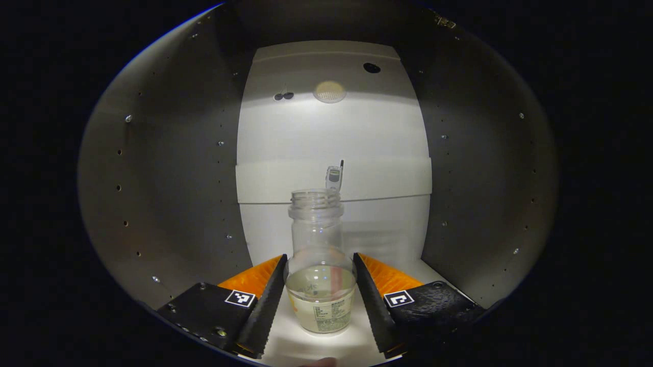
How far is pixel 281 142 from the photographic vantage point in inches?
9.57

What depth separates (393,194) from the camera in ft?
0.810

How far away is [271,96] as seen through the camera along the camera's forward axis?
24.0 cm

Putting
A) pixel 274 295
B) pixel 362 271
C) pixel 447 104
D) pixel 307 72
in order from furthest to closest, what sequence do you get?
pixel 307 72
pixel 447 104
pixel 362 271
pixel 274 295

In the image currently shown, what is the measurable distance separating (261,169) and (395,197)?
22.2 cm

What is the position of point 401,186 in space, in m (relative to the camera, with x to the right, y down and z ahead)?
(0.124, 0.002, 0.246)

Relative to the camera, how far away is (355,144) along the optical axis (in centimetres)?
24.4

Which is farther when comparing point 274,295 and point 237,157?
point 237,157

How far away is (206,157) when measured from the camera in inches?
6.61

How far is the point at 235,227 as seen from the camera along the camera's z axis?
0.232m

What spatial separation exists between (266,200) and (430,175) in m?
0.284

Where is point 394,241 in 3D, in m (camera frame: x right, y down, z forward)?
(0.123, 0.113, 0.254)

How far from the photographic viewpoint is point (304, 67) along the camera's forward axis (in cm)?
23.9

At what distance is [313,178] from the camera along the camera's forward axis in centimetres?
24.5

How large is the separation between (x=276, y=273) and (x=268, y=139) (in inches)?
8.60

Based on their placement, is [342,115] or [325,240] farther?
[342,115]

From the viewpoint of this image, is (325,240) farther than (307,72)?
No

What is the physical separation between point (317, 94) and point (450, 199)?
0.963ft

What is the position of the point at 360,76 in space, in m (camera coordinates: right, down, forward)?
(0.067, -0.237, 0.242)

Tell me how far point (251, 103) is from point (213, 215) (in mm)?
224

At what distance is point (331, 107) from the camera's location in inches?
9.54

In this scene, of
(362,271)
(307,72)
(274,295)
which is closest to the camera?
(274,295)

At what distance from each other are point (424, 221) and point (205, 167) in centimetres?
36.0
